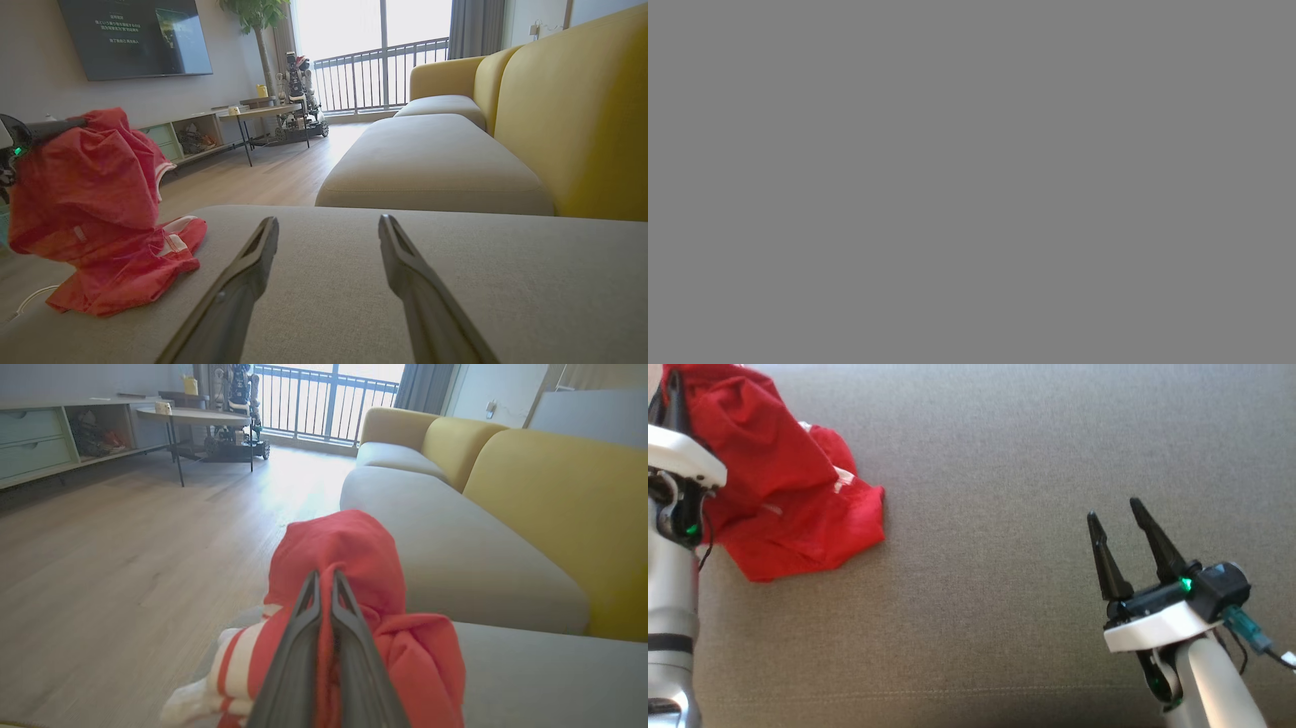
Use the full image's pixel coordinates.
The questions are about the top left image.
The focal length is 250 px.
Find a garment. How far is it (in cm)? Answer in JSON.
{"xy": [96, 202], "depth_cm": 29.6}
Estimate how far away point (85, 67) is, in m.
1.777
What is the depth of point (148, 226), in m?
0.327
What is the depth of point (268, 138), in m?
3.273
